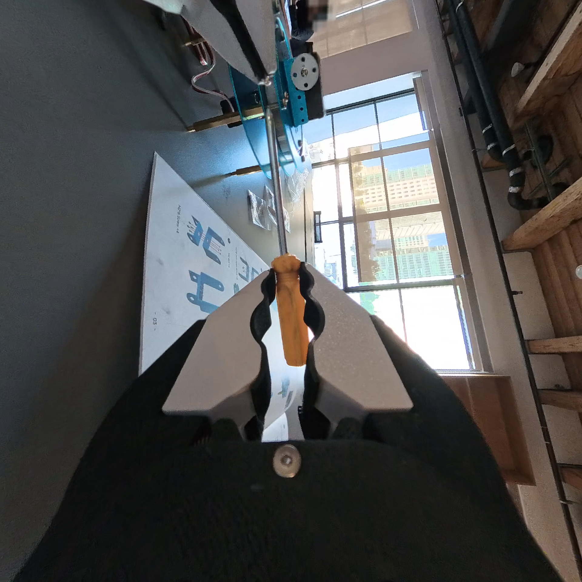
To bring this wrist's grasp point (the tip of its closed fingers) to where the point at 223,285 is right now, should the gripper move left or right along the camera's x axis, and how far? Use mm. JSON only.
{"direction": "left", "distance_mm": 57}

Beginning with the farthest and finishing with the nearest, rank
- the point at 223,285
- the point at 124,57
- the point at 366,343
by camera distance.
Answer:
the point at 223,285, the point at 124,57, the point at 366,343

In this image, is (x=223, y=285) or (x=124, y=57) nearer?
(x=124, y=57)

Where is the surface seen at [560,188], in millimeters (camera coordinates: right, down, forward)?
(2737, -1037, 2476)

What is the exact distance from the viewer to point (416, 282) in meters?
3.508

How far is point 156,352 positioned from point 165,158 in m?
0.124

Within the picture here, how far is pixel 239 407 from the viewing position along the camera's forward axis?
0.068 metres

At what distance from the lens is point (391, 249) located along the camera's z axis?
376.1cm

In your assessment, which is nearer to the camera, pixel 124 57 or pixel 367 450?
pixel 367 450

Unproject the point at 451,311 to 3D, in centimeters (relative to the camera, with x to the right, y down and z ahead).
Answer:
(217.3, 27.7, 331.2)

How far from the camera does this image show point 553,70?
219.8cm

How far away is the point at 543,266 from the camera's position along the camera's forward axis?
9.290ft

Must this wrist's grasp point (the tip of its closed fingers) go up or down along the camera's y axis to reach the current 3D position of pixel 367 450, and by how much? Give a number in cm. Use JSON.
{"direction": "down", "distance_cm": 4.7}

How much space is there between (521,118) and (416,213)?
1447 millimetres

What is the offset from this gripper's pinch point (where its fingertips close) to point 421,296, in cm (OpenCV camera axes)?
(185.8, 8.4, 332.1)

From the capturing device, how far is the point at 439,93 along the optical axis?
3902 mm

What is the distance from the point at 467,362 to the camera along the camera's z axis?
3094 millimetres

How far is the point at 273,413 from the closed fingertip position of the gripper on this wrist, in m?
0.200

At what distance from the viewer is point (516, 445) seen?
246.6cm

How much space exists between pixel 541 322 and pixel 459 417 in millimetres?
3929

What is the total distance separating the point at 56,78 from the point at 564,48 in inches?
143.42

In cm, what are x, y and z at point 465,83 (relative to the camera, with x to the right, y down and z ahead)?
(265.5, -314.8, 371.0)

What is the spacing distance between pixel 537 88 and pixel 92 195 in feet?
12.561

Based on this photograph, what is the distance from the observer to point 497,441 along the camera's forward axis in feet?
8.550

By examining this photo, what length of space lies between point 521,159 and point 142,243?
156.67 inches

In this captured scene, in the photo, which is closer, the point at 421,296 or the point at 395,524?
the point at 395,524

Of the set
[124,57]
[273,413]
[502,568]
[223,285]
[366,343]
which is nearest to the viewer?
[502,568]
